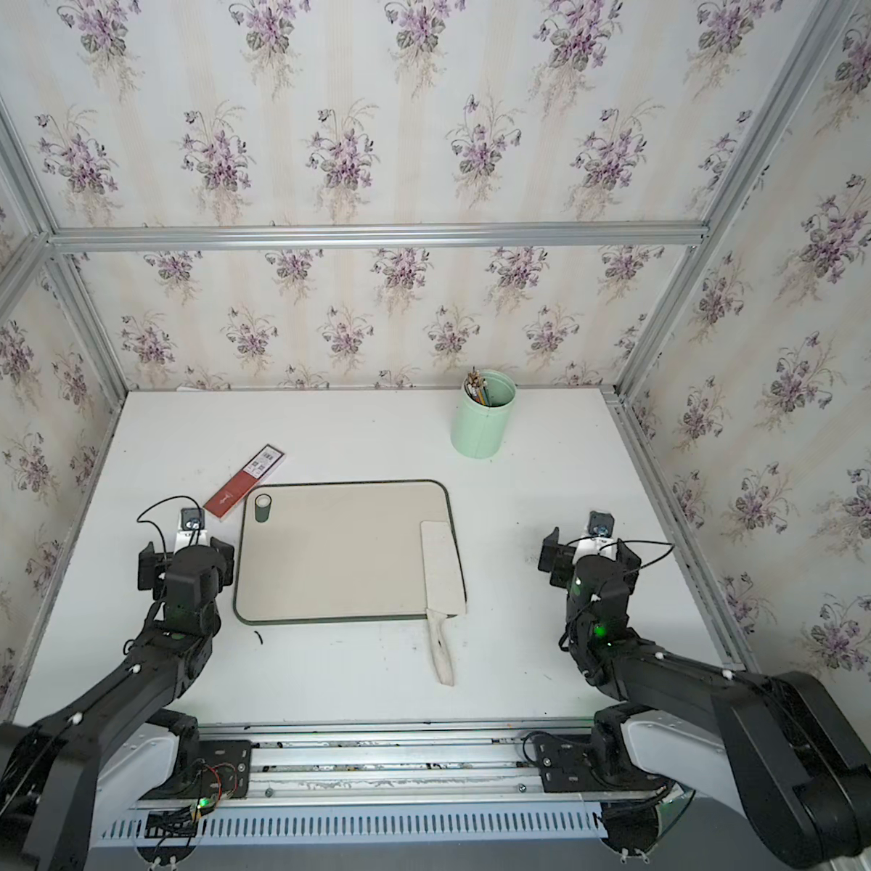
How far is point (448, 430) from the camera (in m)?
1.159
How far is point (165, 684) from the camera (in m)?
0.582
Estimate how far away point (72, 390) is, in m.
1.083
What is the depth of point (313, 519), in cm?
100.3
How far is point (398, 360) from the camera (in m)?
1.217
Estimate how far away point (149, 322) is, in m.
1.139
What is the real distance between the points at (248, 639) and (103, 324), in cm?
72.8
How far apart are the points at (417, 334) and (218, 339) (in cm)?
44.1
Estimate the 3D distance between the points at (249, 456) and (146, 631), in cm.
48.4
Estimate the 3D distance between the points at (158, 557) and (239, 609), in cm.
18.7
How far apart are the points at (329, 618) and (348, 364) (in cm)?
58.5
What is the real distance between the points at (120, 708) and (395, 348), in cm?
88.7
